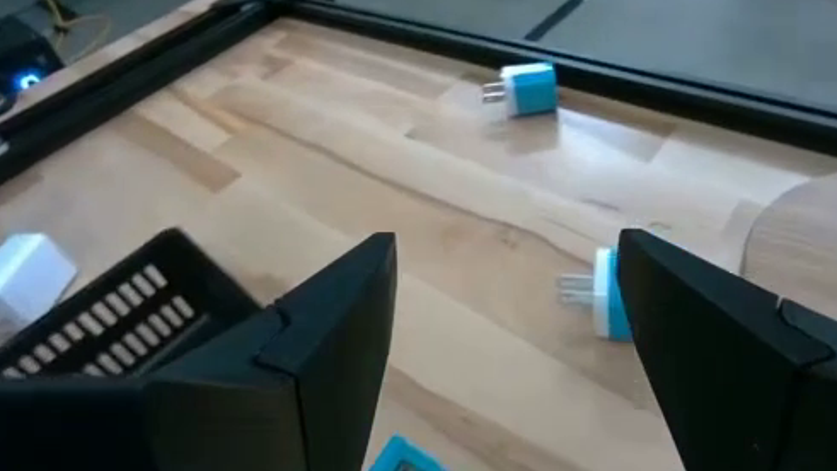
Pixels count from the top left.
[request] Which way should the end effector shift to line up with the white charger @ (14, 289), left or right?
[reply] Left
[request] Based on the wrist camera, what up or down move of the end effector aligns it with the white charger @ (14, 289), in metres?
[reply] Down 0.119 m
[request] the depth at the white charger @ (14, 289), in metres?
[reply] 0.313 m
